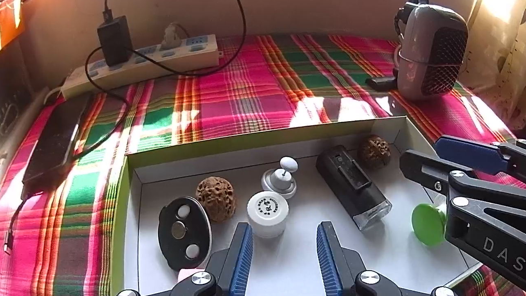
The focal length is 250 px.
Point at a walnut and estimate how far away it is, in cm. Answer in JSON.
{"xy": [215, 193], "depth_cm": 15.2}
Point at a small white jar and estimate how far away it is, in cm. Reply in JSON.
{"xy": [267, 213], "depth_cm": 15.6}
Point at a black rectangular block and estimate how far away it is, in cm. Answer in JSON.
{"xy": [352, 186], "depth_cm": 17.2}
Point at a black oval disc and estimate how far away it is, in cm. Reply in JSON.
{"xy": [184, 238], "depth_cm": 14.0}
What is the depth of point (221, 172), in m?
0.20
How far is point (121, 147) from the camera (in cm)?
21.2
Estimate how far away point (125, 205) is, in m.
0.14
